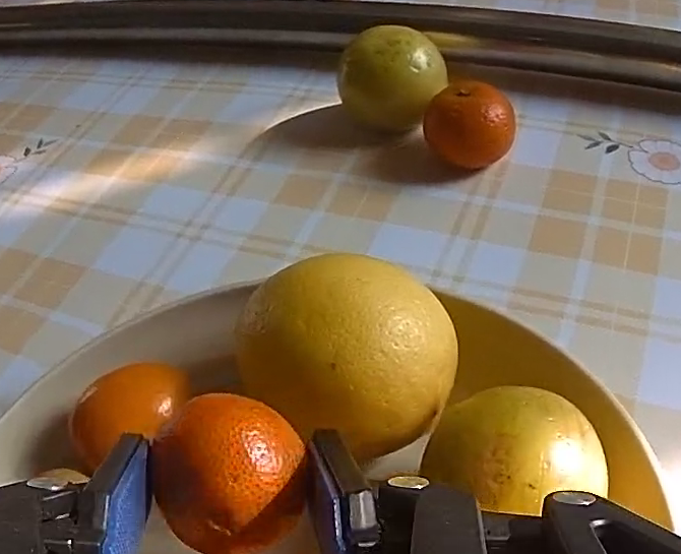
How far is pixel (227, 543) from pixel (7, 190)? In inches, please. Roughly is fine. Spell it out. eleven inches
I need to know: is pixel (227, 543) nearer the camera than pixel (254, 151) is? yes
How far is pixel (254, 151) located from pixel (637, 529)? In inches, please. Roughly is fine. Spell it out. eleven inches
How far does pixel (142, 403) sit from pixel (99, 231)? In inches, please. Roughly is fine. Spell it out. five inches
Can you tell how far pixel (7, 190) is from the camera? In inches, please. Roughly is fine. Spell it out. fourteen inches
